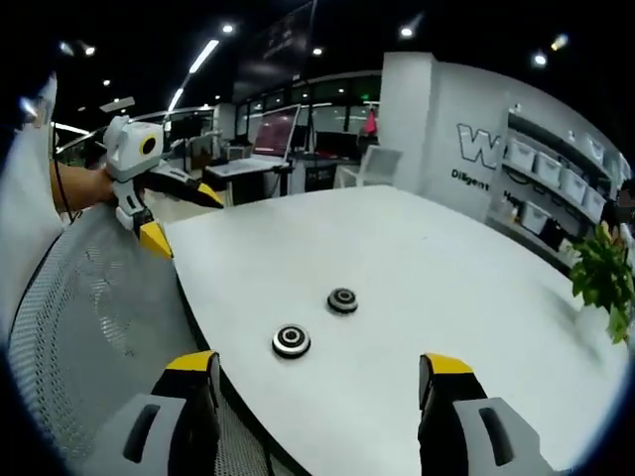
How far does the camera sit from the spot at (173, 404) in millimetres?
67 mm
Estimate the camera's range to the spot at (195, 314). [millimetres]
243 mm
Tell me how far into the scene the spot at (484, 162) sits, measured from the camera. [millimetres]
1710 mm
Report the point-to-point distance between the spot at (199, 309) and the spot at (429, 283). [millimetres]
396 mm
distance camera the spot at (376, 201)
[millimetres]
815 mm
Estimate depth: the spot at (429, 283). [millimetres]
366 mm
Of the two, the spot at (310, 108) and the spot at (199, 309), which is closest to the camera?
the spot at (199, 309)
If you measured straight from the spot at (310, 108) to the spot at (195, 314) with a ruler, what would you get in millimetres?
3996 mm
